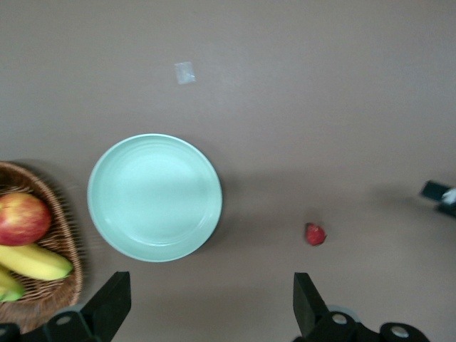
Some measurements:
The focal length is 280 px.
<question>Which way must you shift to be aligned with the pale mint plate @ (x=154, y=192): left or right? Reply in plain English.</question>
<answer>The lateral correction needed for the pale mint plate is to the left.</answer>
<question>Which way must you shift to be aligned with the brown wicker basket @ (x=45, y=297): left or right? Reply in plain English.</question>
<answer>The lateral correction needed for the brown wicker basket is to the left.</answer>
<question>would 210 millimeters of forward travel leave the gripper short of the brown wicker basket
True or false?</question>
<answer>True</answer>
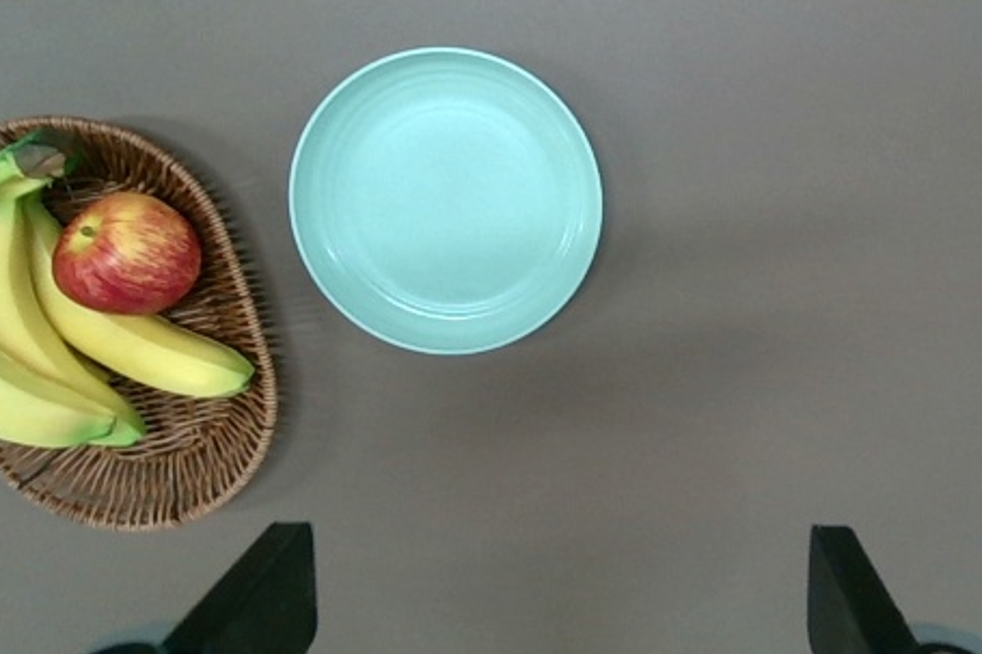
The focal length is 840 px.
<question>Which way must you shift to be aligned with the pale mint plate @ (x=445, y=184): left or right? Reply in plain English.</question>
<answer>The lateral correction needed for the pale mint plate is to the left.</answer>
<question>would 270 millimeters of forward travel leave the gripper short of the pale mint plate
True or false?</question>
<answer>True</answer>
